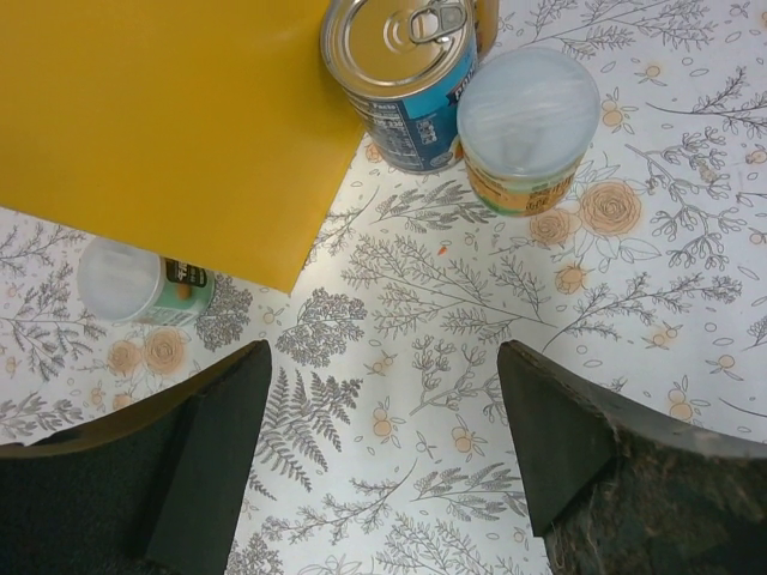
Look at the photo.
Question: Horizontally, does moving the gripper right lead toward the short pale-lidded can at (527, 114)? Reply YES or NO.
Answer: YES

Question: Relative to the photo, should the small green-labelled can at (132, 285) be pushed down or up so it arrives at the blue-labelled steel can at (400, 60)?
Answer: up

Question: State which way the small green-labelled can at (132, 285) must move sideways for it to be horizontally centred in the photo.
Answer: right

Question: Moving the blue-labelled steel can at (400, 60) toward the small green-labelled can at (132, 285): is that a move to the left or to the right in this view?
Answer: left

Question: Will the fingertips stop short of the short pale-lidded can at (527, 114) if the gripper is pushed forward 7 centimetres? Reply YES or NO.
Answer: YES

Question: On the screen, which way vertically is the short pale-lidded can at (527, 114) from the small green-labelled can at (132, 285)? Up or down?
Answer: up

